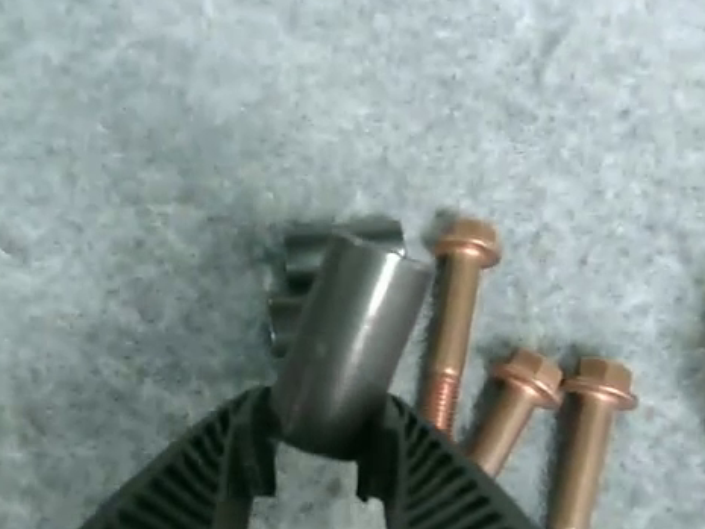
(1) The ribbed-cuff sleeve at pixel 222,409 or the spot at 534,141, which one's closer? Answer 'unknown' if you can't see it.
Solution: unknown
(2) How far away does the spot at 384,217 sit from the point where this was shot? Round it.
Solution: Approximately 20 cm.
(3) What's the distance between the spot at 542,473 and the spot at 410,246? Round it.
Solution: It comes to 7 cm.
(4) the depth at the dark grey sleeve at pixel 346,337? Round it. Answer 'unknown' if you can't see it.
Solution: Approximately 12 cm.
